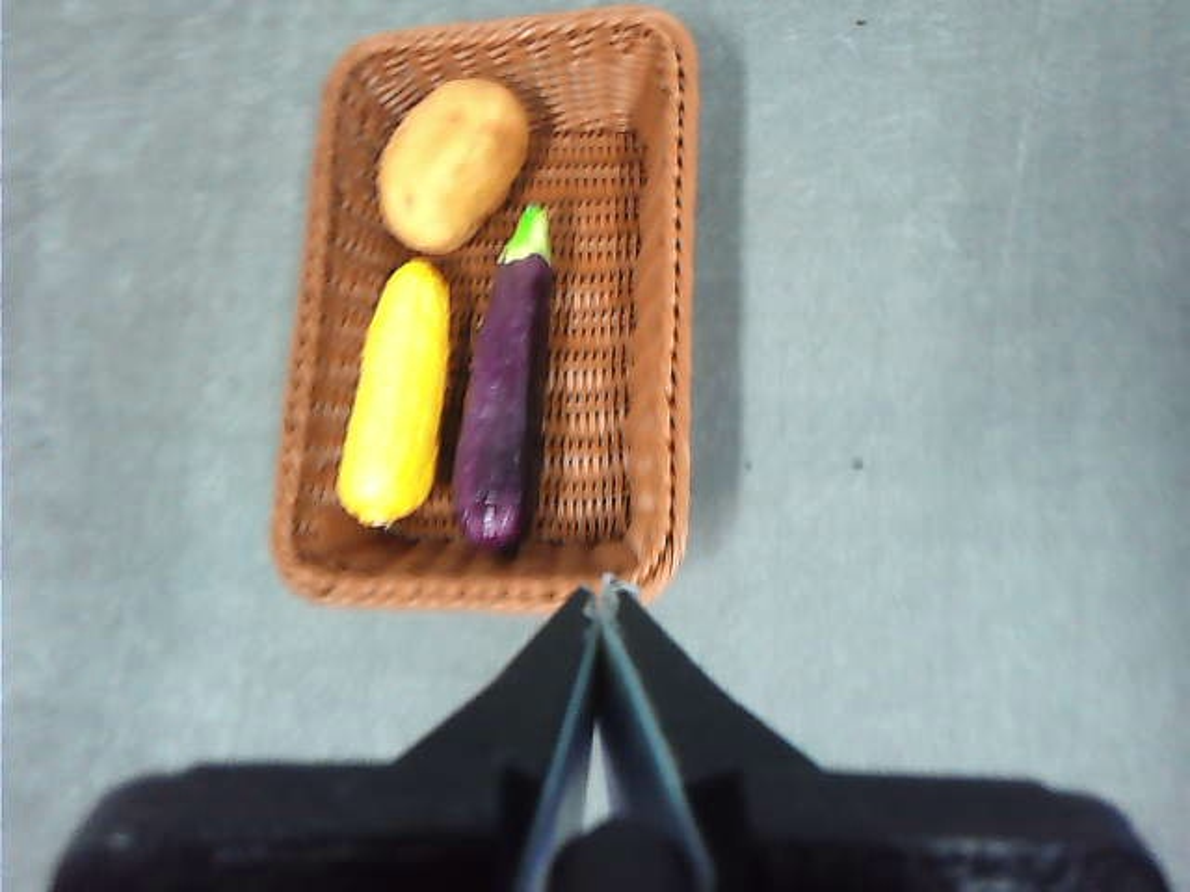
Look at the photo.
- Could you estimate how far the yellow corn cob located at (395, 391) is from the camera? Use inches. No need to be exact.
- 16 in
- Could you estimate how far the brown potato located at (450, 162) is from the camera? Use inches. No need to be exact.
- 16 in
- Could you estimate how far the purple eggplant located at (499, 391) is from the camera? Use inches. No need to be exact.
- 15 in
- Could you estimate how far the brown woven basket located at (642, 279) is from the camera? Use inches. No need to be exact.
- 16 in
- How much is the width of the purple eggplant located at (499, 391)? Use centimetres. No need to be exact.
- 3 cm
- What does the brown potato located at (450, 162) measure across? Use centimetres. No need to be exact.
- 6 cm
